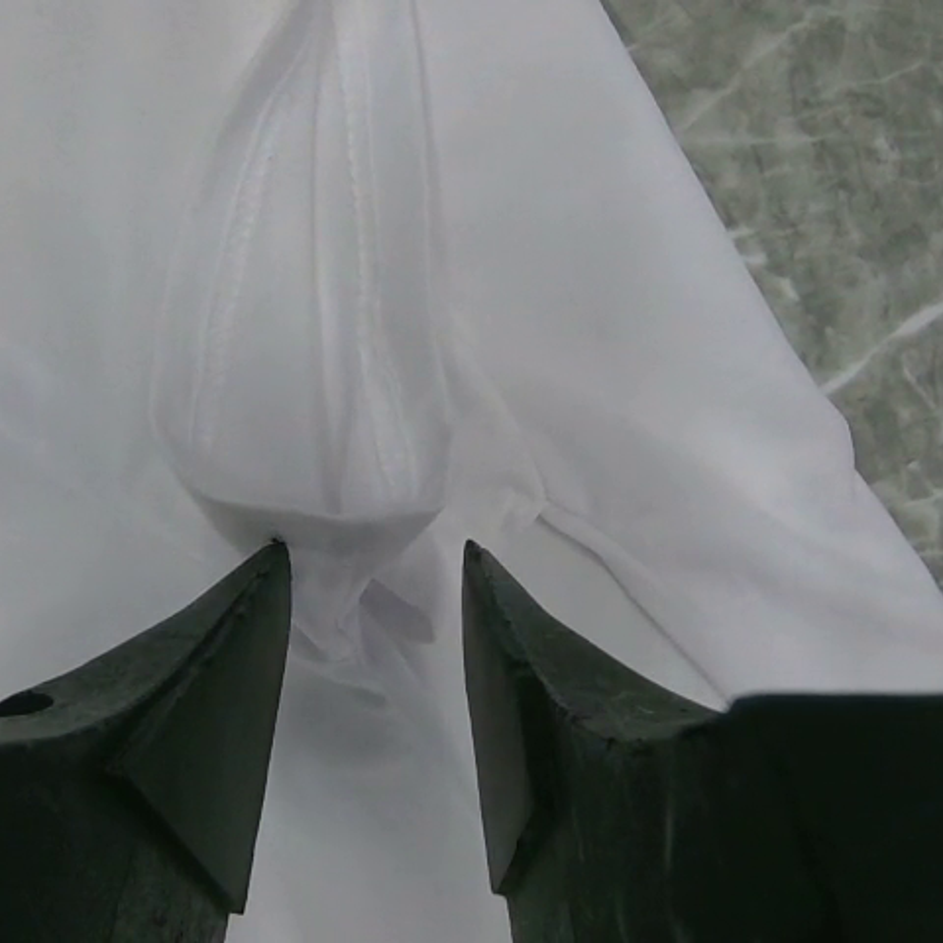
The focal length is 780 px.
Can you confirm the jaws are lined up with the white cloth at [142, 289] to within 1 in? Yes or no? No
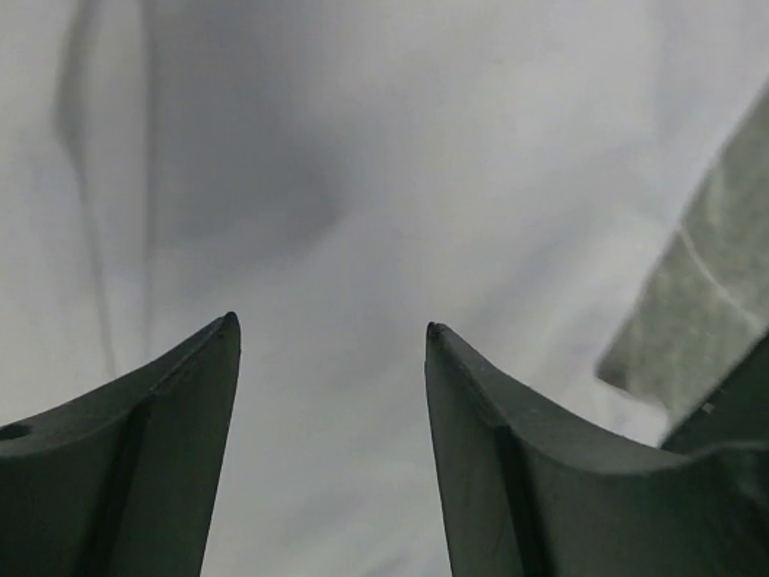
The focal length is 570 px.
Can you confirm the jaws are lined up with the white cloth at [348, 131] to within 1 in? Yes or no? Yes
